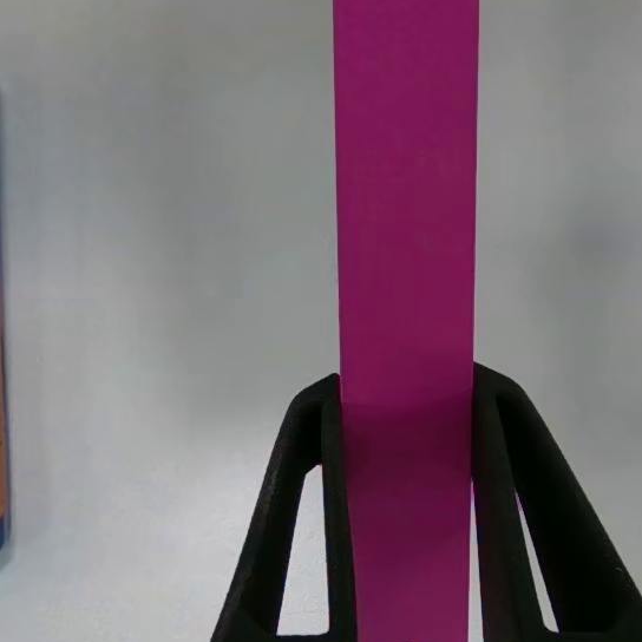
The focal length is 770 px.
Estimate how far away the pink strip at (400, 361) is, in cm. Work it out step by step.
Physical size ≈ 2.0 cm
Edge pixels: (341, 361), (472, 361)
Size in pixels = 472 - 341 = 131 px
Depth = focal length * physical size / size in pixels = 770 * 2.0 / 131 = 11.8 cm
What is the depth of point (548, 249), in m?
0.182
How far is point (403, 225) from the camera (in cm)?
11.3
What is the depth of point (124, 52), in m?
0.167
